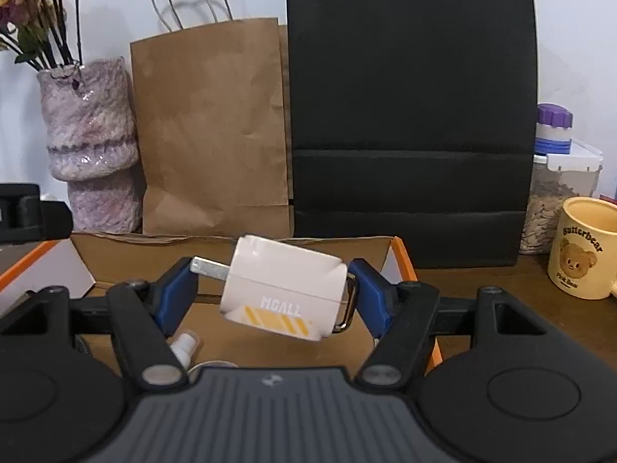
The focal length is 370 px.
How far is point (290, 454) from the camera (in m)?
0.039
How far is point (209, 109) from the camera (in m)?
0.425
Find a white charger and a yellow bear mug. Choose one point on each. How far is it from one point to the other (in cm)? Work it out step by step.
White charger: pixel (285, 289), depth ≈ 11.9 cm
Yellow bear mug: pixel (589, 244), depth ≈ 25.6 cm
Offset in the image plane ≈ 29.6 cm
Depth offset = 25.6 − 11.9 = 13.7 cm
Straight-line distance = √(offset in the image plane² + depth offset²) = √(29.6² + 13.7²) = 32.6 cm
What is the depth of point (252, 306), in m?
0.119
